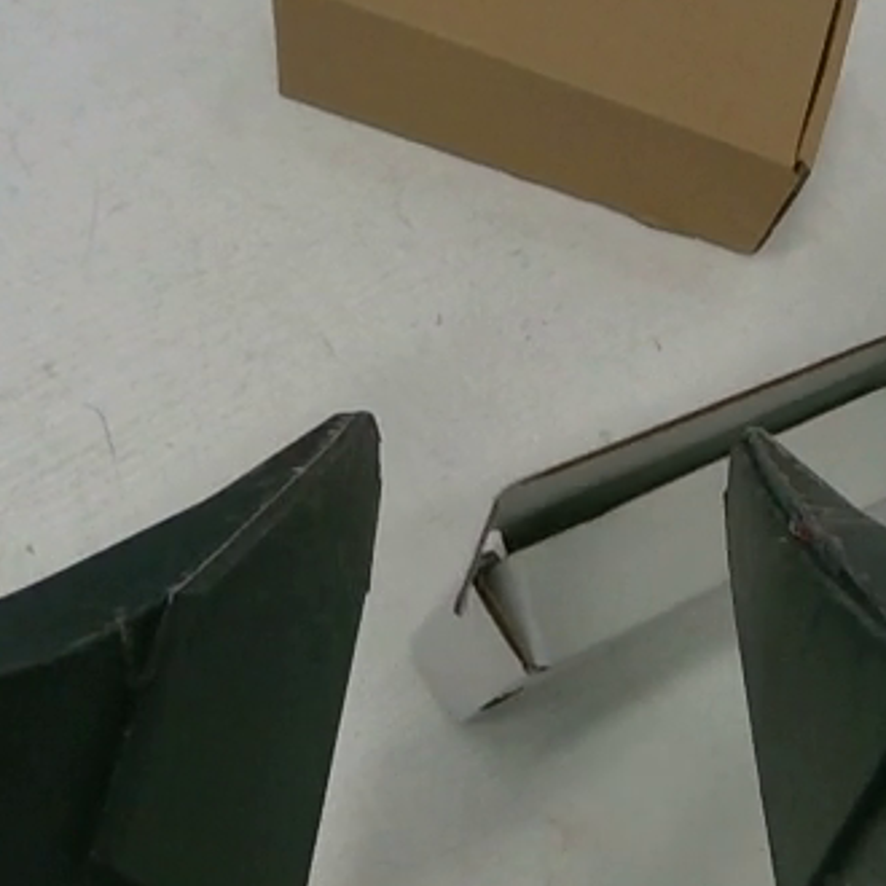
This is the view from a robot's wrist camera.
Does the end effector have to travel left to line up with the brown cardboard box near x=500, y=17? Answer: yes
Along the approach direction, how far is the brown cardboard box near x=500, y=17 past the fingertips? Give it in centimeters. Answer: ~20.8 centimetres
